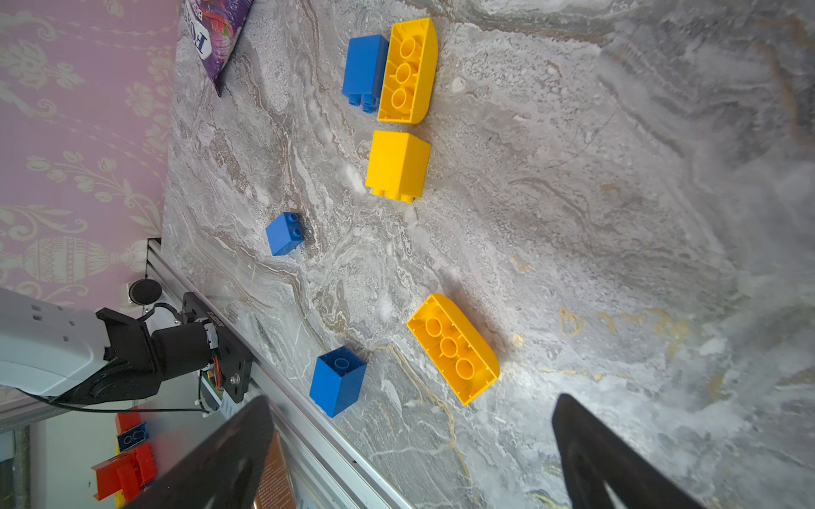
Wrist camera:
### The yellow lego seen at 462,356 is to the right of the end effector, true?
Yes.

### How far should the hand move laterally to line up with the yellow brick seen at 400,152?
7 mm left.

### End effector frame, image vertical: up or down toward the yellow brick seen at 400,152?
Up.

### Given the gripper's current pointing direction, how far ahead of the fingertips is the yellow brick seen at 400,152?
143 mm.

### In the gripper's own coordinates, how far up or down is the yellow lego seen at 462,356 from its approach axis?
56 mm down.

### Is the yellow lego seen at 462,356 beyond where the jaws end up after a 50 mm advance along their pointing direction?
Yes.

